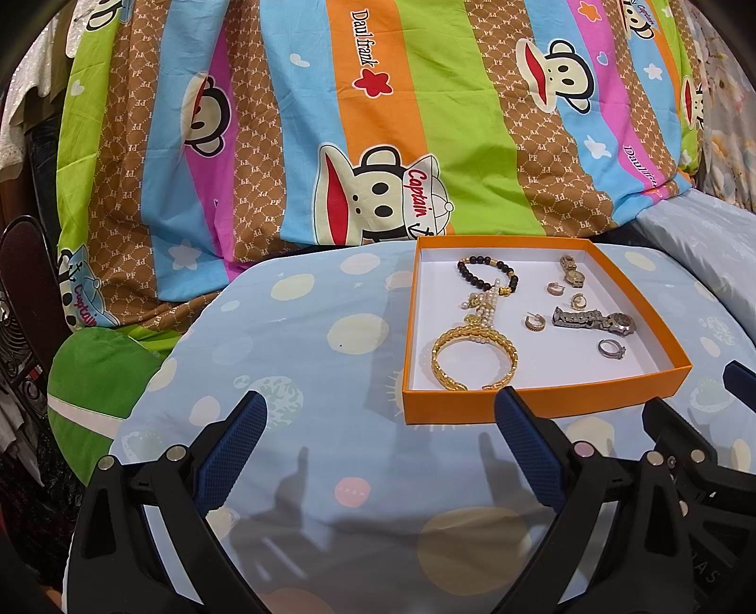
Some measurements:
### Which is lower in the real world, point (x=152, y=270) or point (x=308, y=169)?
The one that's lower is point (x=152, y=270).

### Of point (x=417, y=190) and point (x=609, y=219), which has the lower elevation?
The one that's lower is point (x=609, y=219).

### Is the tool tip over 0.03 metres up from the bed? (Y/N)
Y

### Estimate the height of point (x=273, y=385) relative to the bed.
Relative to the bed, the height of point (x=273, y=385) is 0.000 metres.

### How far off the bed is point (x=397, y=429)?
Point (x=397, y=429) is 0.000 metres above the bed.

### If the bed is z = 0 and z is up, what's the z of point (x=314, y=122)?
Point (x=314, y=122) is 0.174 metres above the bed.

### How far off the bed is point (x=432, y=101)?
Point (x=432, y=101) is 0.186 metres above the bed.

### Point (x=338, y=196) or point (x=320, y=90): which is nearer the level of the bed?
Of point (x=338, y=196) and point (x=320, y=90), point (x=338, y=196) is lower.

